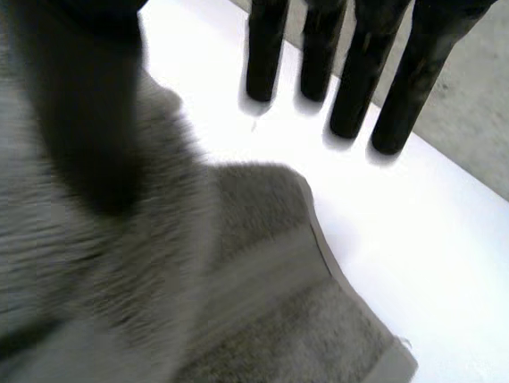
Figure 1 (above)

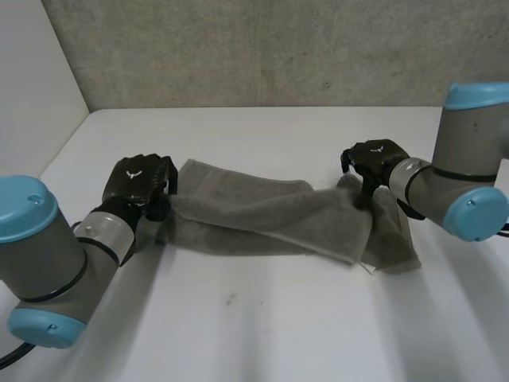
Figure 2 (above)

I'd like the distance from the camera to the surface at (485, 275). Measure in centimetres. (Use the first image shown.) 36.2 centimeters
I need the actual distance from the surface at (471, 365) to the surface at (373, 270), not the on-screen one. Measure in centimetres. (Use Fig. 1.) 11.1 centimeters
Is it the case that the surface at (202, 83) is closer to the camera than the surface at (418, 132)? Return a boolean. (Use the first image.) True
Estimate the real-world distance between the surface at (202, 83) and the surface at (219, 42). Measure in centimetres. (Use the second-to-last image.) 11.2 centimeters
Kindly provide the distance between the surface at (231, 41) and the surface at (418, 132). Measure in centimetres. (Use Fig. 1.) 31.5 centimeters
